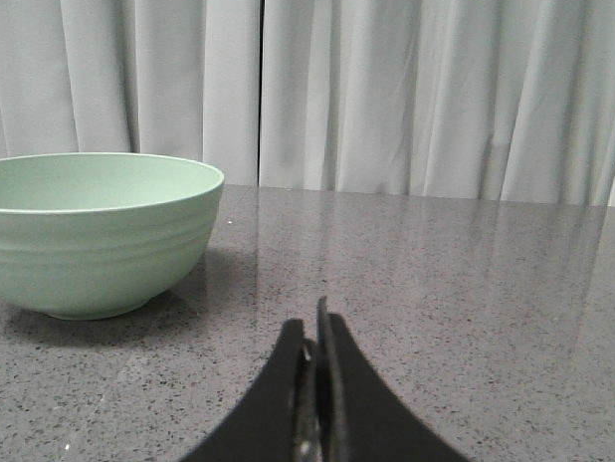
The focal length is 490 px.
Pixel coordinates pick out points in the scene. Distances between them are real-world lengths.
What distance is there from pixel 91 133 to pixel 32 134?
0.095m

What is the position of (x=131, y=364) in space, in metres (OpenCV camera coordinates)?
(-0.108, 0.082, 0.306)

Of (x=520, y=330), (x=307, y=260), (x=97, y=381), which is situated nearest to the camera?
(x=97, y=381)

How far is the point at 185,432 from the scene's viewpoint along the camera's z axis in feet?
0.832

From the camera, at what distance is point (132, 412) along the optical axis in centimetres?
26.6

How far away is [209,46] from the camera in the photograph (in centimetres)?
72.1

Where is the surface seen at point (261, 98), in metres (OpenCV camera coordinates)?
(-0.071, -0.204, 0.749)

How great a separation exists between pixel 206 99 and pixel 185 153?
0.318 feet

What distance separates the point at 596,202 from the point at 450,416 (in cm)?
65.2

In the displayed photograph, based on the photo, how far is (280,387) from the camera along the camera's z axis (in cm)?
8.3

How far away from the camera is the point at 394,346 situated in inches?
13.52

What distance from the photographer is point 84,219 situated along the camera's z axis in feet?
0.905

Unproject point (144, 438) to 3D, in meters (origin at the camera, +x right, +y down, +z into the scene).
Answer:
(-0.081, 0.103, 0.248)

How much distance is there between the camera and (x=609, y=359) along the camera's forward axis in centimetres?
34.2

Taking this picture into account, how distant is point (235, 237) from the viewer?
21.40 inches

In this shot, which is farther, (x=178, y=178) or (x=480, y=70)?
(x=480, y=70)

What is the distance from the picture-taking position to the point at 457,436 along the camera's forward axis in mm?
262

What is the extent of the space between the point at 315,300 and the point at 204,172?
0.473 feet

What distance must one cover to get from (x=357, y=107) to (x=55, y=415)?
0.595 m

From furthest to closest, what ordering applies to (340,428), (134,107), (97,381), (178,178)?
(134,107) > (178,178) > (97,381) > (340,428)

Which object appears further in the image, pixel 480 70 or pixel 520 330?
pixel 480 70

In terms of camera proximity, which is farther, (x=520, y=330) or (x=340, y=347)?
(x=520, y=330)

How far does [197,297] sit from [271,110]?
0.423 metres
